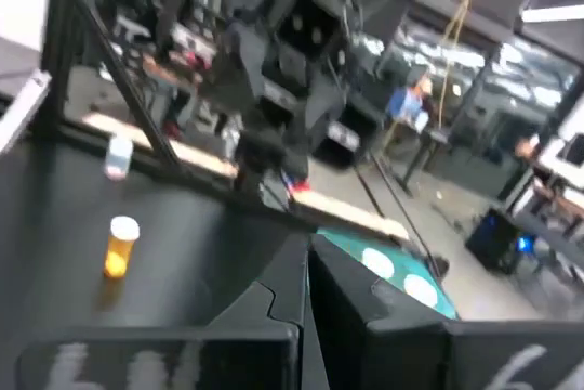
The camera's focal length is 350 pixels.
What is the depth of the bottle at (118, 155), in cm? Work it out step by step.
Actual size ≈ 6.9 cm
Edges: (113, 179), (123, 137)
Size in pixels = √((123 − 113)² + (179 − 137)²) = 43 px
Depth = focal length × actual size / size in pixels = 350 × 6.9 / 43 = 56.2 cm
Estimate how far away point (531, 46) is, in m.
3.97
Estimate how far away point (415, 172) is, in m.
4.51
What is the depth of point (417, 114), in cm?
399.1
